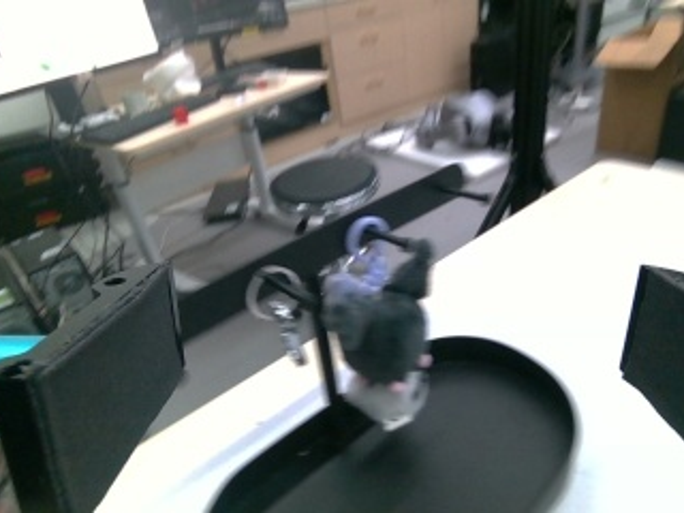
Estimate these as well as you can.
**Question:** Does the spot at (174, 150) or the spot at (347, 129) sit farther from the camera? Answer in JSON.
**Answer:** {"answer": "spot at (347, 129)"}

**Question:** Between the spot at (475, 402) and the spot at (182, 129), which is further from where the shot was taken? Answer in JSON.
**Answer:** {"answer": "spot at (182, 129)"}

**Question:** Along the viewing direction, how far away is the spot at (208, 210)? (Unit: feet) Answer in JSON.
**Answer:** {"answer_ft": 7.5}

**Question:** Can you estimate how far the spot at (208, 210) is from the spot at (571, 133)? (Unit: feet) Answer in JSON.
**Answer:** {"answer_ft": 6.8}

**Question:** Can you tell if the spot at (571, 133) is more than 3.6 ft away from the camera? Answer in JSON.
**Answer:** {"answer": true}

